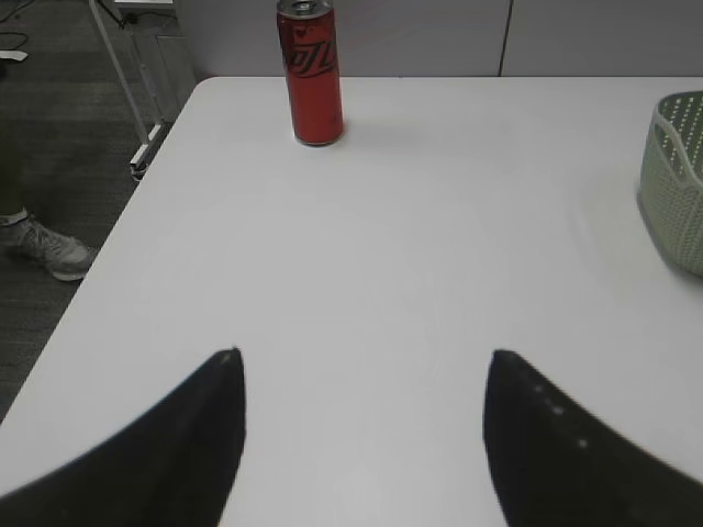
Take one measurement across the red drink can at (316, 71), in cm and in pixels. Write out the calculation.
Physical size ≈ 5.2 cm
Edge pixels: (286, 74), (339, 70)
Apparent size = √((339 − 286)² + (74 − 70)²) = 53 px
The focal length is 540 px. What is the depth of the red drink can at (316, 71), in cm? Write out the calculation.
Depth = focal length × physical size ÷ apparent size = 540 × 5.2 ÷ 53 = 53.0 cm
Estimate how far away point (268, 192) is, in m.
0.52
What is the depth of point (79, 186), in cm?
159.0
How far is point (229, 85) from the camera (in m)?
0.66
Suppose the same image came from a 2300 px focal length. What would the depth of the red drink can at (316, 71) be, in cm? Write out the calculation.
Depth = focal length × physical size ÷ apparent size = 2300 × 5.2 ÷ 53 = 225.7 cm
